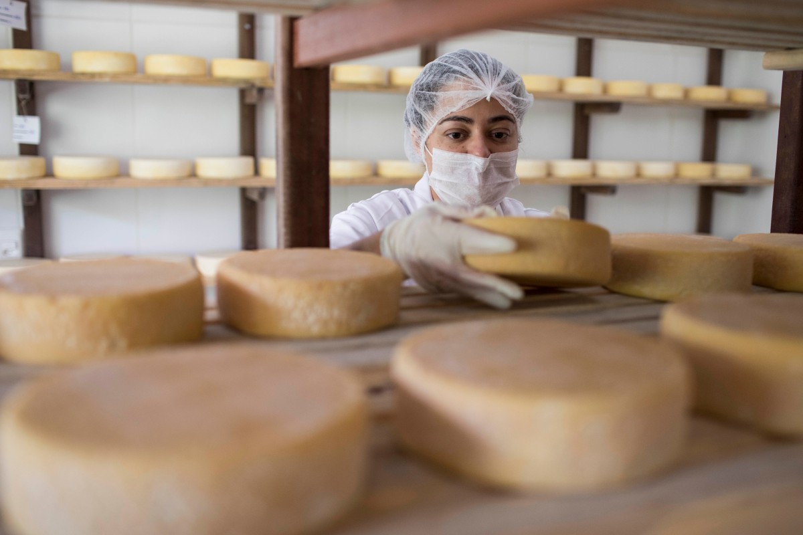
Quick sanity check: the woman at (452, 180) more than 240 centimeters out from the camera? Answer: No
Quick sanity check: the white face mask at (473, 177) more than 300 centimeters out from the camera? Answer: No
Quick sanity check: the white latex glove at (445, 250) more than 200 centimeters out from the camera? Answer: No
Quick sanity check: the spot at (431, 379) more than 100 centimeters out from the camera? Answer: No
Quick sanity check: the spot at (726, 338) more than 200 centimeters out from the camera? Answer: No
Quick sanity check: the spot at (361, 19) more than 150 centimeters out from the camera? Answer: No
